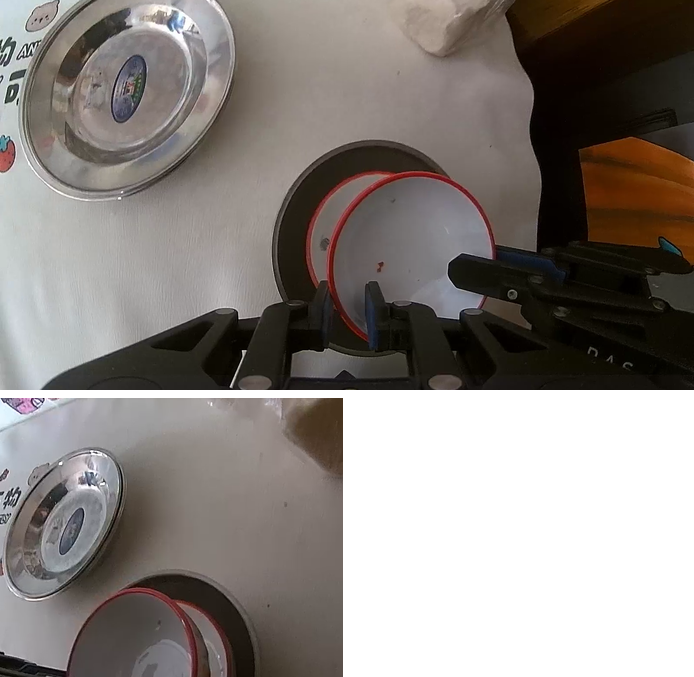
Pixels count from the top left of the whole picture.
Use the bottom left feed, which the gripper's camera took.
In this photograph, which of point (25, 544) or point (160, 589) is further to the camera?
point (25, 544)

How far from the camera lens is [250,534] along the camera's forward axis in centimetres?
26.4

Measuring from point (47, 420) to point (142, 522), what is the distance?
31.2 centimetres

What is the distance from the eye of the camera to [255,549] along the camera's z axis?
0.256 meters

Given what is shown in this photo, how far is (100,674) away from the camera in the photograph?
0.176 meters

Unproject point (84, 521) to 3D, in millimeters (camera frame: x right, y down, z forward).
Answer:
(-86, -17, 353)

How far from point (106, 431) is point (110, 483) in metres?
0.123

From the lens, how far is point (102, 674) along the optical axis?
0.177 meters

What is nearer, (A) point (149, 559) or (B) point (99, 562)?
(A) point (149, 559)

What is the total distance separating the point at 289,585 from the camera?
0.758ft

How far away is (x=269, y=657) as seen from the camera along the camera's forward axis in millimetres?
216

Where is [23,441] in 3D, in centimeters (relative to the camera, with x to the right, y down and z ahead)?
(-23.5, -16.2, 53.3)

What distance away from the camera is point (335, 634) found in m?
0.201

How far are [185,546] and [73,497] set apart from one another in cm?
15.3

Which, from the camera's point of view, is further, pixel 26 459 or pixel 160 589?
pixel 26 459

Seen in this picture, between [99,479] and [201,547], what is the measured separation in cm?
13.7

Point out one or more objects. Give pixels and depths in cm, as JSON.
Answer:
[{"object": "bowl", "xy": [127, 647], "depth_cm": 17.8}]

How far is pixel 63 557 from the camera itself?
345mm
